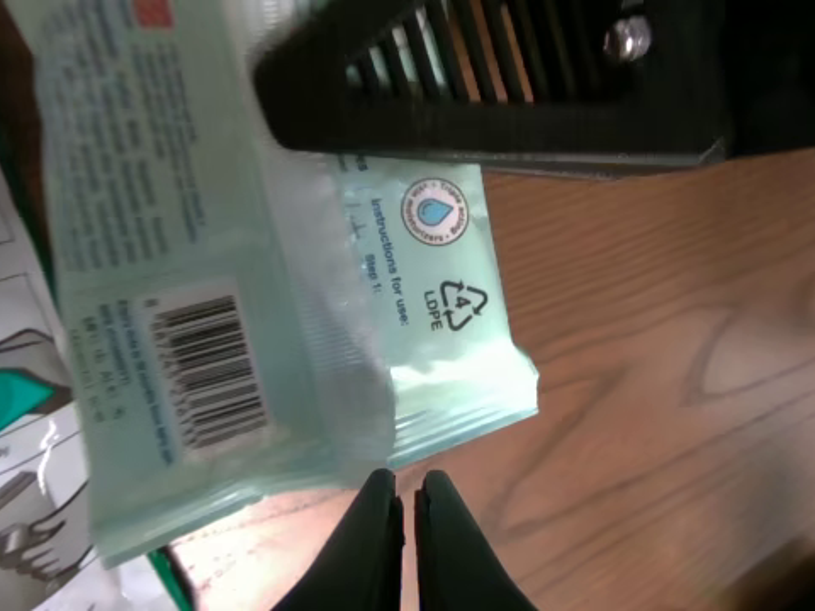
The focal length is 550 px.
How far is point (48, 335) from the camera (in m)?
0.154
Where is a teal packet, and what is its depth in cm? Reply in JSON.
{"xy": [294, 355], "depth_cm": 9.4}
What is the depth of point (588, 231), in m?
0.257
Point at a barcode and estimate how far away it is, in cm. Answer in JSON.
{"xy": [201, 340], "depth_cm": 9.2}
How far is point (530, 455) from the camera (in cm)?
25.7
